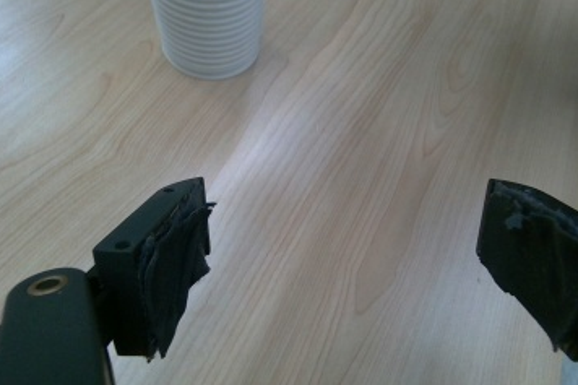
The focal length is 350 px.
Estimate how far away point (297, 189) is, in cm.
23.0
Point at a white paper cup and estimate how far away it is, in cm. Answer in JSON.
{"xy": [208, 26], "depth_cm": 21.7}
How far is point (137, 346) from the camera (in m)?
0.07
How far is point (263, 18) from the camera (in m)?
0.29
